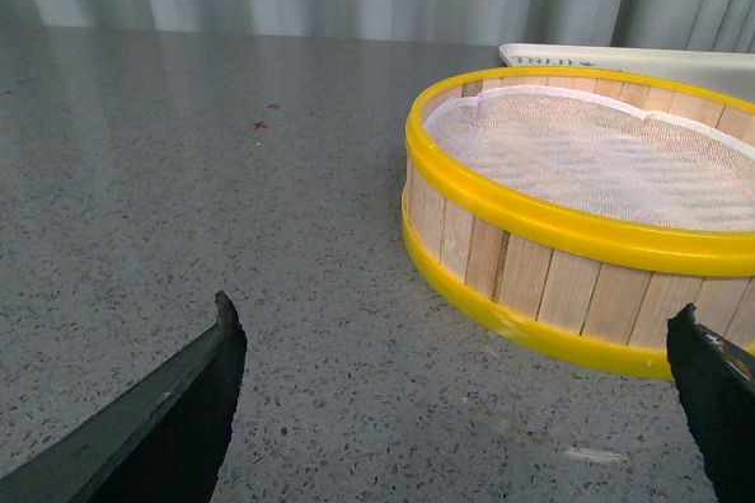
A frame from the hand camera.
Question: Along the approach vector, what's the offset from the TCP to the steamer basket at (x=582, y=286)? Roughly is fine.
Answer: For the fingertips to be even with the steamer basket at (x=582, y=286), the arm must advance 8 cm.

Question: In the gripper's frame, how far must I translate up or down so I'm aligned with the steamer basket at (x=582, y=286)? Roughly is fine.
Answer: In the gripper's frame, the vertical correction needed to align with the steamer basket at (x=582, y=286) is 5 cm down.

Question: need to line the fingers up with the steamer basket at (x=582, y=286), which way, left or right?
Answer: Relative to the end effector, the steamer basket at (x=582, y=286) falls on the right.

